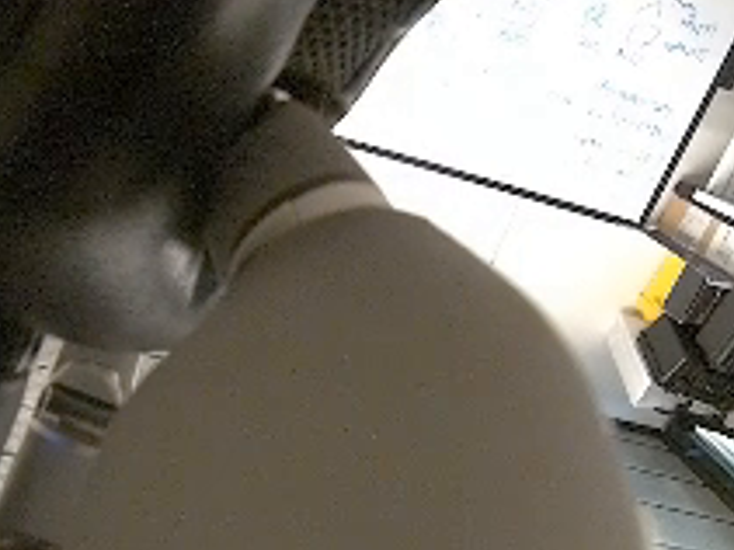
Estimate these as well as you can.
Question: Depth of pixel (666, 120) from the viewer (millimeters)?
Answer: It's about 2456 millimeters away.

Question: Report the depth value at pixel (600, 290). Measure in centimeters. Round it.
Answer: Maybe 295 centimeters.

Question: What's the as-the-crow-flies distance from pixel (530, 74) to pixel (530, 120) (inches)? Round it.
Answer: My estimate is 4 inches.

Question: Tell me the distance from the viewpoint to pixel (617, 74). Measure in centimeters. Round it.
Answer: 236 centimeters, roughly.

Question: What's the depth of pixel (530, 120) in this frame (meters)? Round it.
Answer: Its depth is about 2.33 meters.

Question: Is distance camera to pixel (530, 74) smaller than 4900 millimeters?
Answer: Yes

